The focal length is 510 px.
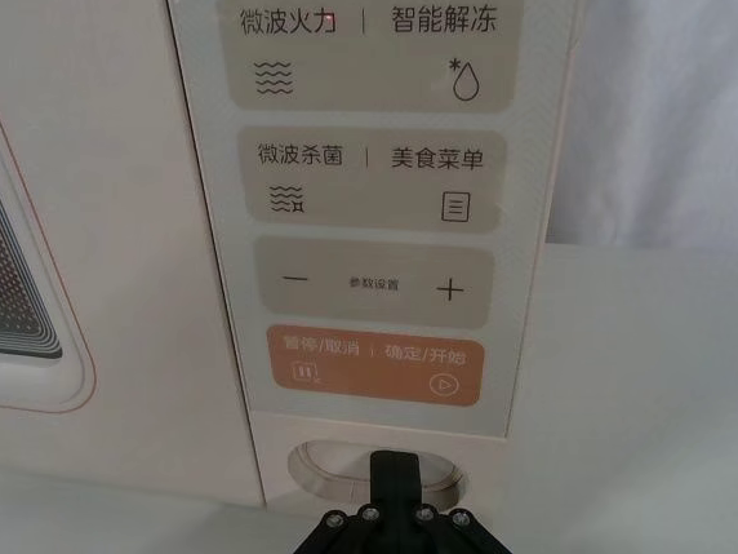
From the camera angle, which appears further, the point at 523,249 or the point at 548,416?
the point at 548,416

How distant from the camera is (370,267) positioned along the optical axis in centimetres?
12.4

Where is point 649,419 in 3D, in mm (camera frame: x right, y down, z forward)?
(133, 68, 238)

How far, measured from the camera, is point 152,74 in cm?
11.0

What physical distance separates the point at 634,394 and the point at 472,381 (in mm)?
159

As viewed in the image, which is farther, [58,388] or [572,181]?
[572,181]

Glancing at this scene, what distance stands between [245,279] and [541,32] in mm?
87

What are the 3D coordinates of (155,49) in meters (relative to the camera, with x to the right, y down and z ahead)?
(-0.045, -0.048, 0.107)

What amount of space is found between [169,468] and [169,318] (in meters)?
0.07

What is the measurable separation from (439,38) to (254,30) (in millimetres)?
36

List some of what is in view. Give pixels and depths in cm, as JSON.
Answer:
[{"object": "button", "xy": [330, 462], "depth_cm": 16.7}]

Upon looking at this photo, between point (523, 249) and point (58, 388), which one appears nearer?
point (523, 249)

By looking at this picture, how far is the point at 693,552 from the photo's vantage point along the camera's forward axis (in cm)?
18.4

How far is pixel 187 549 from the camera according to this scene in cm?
18.6

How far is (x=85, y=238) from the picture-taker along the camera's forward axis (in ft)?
0.45

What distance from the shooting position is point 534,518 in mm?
196

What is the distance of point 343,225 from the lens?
119 mm

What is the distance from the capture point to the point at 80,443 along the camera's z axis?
184 millimetres
